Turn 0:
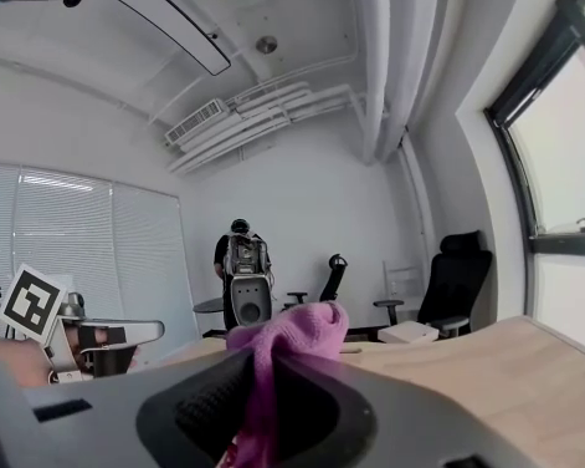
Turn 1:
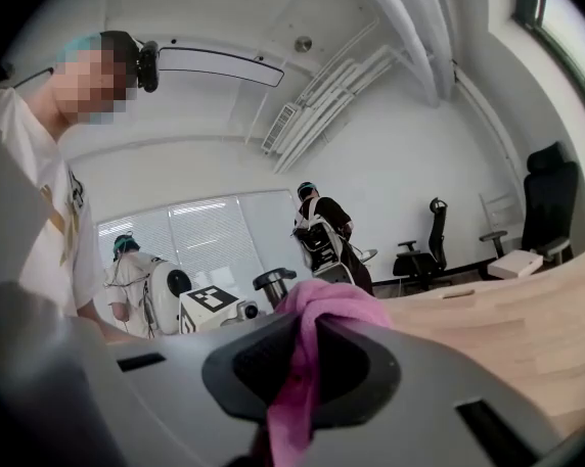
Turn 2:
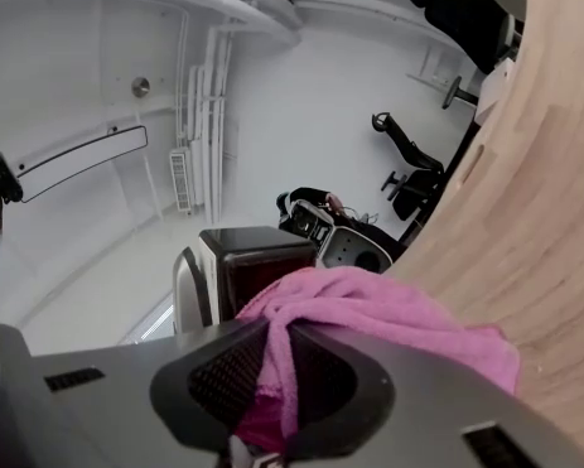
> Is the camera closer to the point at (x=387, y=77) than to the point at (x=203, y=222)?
Yes
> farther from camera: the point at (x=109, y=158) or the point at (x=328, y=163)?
point at (x=328, y=163)
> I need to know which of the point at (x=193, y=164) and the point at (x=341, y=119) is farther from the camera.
point at (x=193, y=164)
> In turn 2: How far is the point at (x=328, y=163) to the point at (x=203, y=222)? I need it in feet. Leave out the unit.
7.4
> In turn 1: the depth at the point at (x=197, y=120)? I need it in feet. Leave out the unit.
6.6
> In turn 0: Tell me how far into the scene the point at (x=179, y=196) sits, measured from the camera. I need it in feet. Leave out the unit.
8.9
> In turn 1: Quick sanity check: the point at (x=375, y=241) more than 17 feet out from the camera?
No
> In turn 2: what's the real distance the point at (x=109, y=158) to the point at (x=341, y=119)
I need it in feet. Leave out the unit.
7.6
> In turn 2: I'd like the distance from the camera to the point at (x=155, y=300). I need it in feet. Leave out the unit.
6.7
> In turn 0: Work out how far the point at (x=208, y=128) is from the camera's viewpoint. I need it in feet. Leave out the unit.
7.2
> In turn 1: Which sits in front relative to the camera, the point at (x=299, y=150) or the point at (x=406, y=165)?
point at (x=406, y=165)
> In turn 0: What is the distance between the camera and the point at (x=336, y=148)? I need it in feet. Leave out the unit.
7.8
